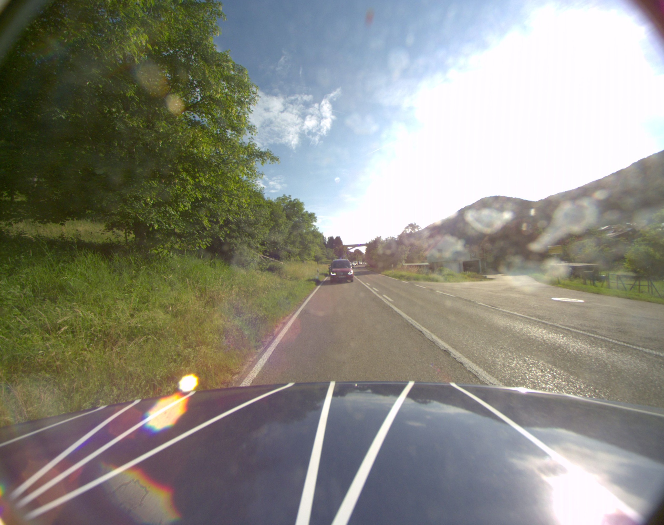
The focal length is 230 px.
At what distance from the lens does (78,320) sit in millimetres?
4289

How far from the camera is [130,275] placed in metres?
6.80

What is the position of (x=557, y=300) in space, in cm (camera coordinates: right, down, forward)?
(917, 146, 955)

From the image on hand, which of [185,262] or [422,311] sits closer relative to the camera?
[422,311]

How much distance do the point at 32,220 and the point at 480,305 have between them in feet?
44.2

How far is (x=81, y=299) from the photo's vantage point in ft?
15.8

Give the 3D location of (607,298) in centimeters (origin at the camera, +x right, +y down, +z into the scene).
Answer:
(1243, 148, 1058)

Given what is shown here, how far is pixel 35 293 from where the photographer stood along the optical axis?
444 cm

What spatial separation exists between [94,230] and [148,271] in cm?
1424

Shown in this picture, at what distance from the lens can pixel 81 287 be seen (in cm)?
508

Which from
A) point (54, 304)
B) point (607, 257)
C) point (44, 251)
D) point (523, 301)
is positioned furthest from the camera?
point (607, 257)

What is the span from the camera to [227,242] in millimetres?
12688

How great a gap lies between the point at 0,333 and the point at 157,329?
2.00m

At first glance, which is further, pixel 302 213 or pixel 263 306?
pixel 302 213

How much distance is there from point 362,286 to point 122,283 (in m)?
11.7

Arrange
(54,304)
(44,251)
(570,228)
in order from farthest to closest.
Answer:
1. (570,228)
2. (44,251)
3. (54,304)

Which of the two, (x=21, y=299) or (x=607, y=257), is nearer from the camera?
(x=21, y=299)

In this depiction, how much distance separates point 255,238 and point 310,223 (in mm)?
22078

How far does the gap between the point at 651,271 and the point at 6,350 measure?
4583cm

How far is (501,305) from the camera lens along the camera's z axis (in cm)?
807

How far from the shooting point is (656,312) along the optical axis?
750 centimetres

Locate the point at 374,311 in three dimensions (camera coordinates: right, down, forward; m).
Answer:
(1.33, 1.52, 7.62)

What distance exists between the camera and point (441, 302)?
28.9ft
